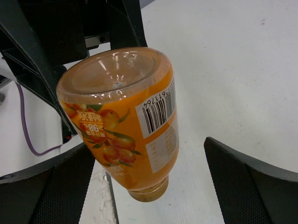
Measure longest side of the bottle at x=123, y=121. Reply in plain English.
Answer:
The overall length of the bottle at x=123, y=121 works out to 0.084 m.
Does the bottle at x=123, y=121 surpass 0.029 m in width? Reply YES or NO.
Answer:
YES.
